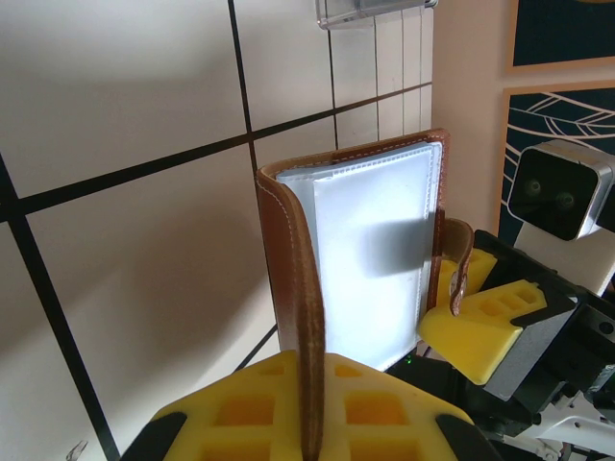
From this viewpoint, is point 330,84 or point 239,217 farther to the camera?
point 330,84

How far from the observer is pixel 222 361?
165 millimetres

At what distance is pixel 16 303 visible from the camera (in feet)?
0.296

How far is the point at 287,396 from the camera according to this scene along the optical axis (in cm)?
7.0

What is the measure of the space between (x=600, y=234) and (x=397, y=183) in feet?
0.471

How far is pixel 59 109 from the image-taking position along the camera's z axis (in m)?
0.095

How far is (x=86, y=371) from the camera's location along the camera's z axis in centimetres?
10.7

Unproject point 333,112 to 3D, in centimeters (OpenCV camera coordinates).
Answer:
(1.9, -8.0, 25.2)

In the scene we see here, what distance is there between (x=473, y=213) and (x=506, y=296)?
0.539 metres

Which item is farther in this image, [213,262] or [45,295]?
[213,262]

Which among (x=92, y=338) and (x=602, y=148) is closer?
(x=92, y=338)

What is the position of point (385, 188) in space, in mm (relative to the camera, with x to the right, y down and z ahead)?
(26, -14, 124)

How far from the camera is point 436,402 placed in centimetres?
6.7

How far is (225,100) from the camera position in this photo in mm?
152

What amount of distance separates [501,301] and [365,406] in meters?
0.138

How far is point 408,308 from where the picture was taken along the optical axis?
16.5 cm

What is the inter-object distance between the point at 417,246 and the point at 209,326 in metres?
0.090

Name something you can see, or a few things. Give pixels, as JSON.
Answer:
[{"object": "clear sleeves", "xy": [375, 259]}]
